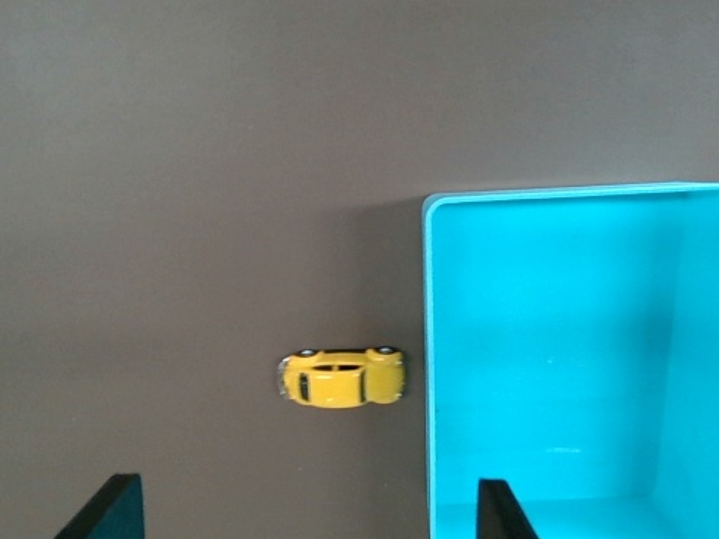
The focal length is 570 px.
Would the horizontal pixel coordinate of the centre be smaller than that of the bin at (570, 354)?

Yes

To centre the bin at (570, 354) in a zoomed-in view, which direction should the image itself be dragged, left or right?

Left

